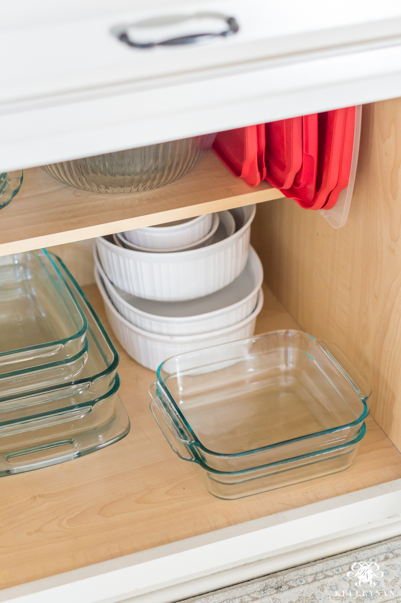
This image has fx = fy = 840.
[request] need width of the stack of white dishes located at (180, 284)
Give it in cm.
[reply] 22.2 centimeters
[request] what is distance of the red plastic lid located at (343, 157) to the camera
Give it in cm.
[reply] 95.8 centimeters
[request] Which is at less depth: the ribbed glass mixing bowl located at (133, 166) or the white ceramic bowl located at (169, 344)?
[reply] The ribbed glass mixing bowl
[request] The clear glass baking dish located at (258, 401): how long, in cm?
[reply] 29.4 centimeters
